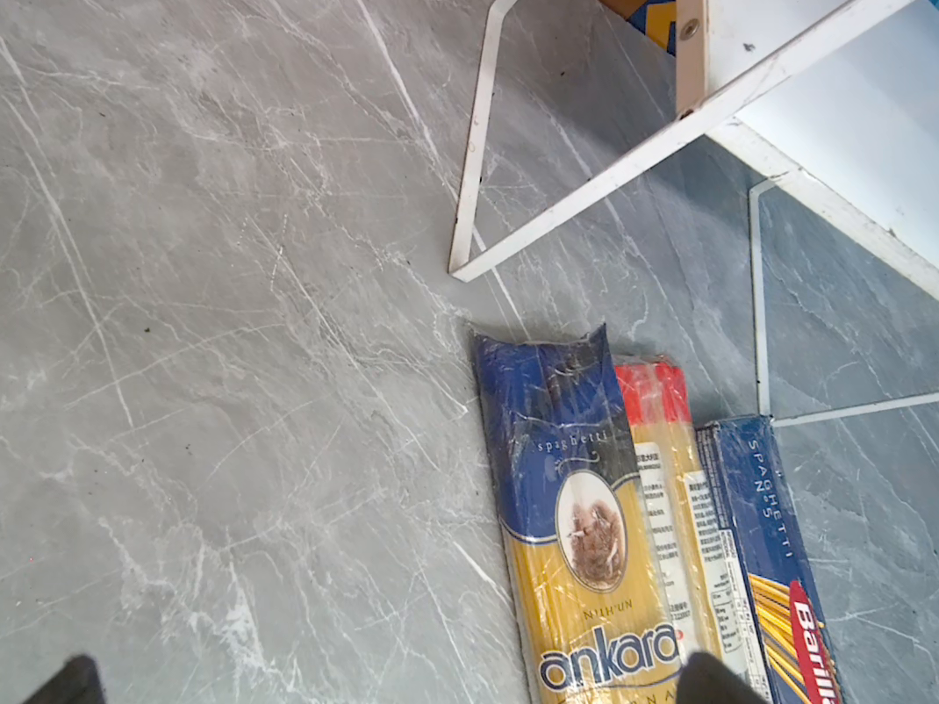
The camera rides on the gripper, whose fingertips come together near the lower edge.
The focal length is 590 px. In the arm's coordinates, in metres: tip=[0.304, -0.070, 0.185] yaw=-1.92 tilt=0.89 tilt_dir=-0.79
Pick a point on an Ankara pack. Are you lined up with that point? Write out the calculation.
Ankara pack: pixel (584, 566)
Going straight down, the gripper lands at: (186, 613)
Gap right in the picture ≈ 0.184 m
Gap up in the picture ≈ 0.015 m
Picture right, in the arm's axes = (cos(yaw), sin(yaw)) = (cos(-1.92), sin(-1.92)) = (-0.342, -0.940)
Picture up, in the arm's axes = (-sin(yaw), cos(yaw)) = (0.940, -0.342)
Move = gap right × picture right + gap up × picture up = 0.184 × (-0.342, -0.940) + 0.015 × (0.940, -0.342) = (-0.049, -0.178) m
Target = tip + move = (0.304, -0.070) + (-0.049, -0.178) = (0.255, -0.248) m
Length of the move = √((-0.049)² + (-0.178)²) = 0.185 m
Lined up (within 0.02 m)? 0.185 ≥ 0.02, so no
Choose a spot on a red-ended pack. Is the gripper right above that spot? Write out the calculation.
Red-ended pack: pixel (661, 439)
Going straight down, the gripper lands at: (186, 613)
Gap right in the picture ≈ 0.255 m
Gap up in the picture ≈ 0.081 m
Picture right, in the arm's axes = (cos(yaw), sin(yaw)) = (cos(-1.92), sin(-1.92)) = (-0.342, -0.940)
Picture up, in the arm's axes = (-sin(yaw), cos(yaw)) = (0.940, -0.342)
Move = gap right × picture right + gap up × picture up = 0.255 × (-0.342, -0.940) + 0.081 × (0.940, -0.342) = (-0.011, -0.267) m
Target = tip + move = (0.304, -0.070) + (-0.011, -0.267) = (0.293, -0.337) m
Length of the move = √((-0.011)² + (-0.267)²) = 0.267 m
Lined up (within 0.02 m)? 0.267 ≥ 0.02, so no
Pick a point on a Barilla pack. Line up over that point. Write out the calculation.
Barilla pack: pixel (775, 566)
Going straight down, the gripper lands at: (186, 613)
Gap right in the picture ≈ 0.332 m
Gap up in the picture ≈ 0.014 m
Picture right, in the arm's axes = (cos(yaw), sin(yaw)) = (cos(-1.92), sin(-1.92)) = (-0.342, -0.940)
Picture up, in the arm's axes = (-sin(yaw), cos(yaw)) = (0.940, -0.342)
Move = gap right × picture right + gap up × picture up = 0.332 × (-0.342, -0.940) + 0.014 × (0.940, -0.342) = (-0.100, -0.317) m
Target = tip + move = (0.304, -0.070) + (-0.100, -0.317) = (0.204, -0.387) m
Length of the move = √((-0.100)² + (-0.317)²) = 0.332 m
Already lined up (within 0.02 m)? 0.332 ≥ 0.02, so no
